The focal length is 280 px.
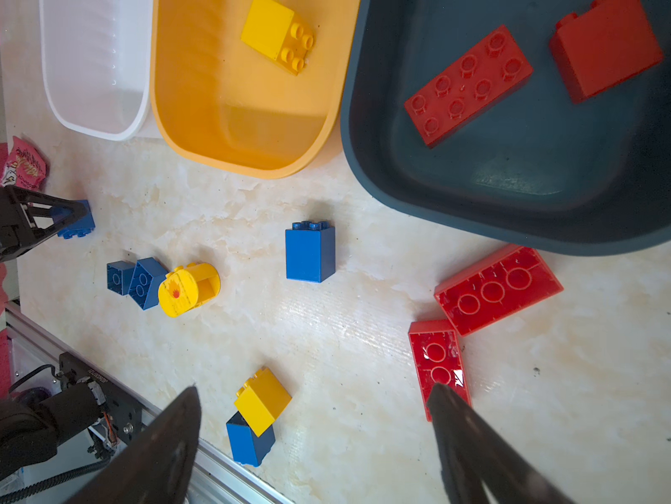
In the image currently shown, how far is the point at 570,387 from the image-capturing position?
0.659 feet

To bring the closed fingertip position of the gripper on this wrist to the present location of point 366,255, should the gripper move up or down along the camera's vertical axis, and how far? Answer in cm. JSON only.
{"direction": "up", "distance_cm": 4.5}

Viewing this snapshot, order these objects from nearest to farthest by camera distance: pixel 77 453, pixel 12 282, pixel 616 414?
pixel 616 414 < pixel 77 453 < pixel 12 282

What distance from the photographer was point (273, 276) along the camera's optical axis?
273mm

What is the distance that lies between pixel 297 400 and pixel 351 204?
0.624 ft

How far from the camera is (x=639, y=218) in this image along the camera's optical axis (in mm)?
135

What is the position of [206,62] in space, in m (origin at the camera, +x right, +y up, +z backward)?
(-0.117, 0.160, -0.238)

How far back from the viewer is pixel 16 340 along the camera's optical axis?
1.708 feet

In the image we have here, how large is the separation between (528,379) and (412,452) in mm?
110

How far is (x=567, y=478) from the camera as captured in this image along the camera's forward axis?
0.211 metres

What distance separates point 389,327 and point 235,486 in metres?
0.283

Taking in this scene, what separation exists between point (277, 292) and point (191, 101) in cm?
18.1

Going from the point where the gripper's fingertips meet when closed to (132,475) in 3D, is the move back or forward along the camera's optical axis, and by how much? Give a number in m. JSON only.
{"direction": "back", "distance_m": 0.037}

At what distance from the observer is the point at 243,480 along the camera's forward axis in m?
0.334

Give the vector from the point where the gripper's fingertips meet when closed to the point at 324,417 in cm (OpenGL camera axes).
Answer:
(-0.4, -10.2, -18.1)

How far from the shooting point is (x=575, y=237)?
0.453 ft

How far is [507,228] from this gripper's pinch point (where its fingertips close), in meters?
0.116

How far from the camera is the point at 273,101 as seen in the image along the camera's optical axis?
0.241 metres

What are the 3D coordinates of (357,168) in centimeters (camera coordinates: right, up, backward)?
(1.2, 4.4, -15.9)

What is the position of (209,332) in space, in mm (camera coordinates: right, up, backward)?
(-147, -86, -318)

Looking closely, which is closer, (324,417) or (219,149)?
(219,149)

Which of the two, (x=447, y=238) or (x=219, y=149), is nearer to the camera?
(x=447, y=238)

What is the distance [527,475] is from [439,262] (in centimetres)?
16.2

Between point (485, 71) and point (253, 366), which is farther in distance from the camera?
point (253, 366)

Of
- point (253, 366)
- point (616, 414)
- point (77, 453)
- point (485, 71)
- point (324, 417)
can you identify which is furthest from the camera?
point (77, 453)

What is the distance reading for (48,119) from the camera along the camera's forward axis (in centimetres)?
37.4

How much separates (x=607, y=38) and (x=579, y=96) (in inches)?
1.01
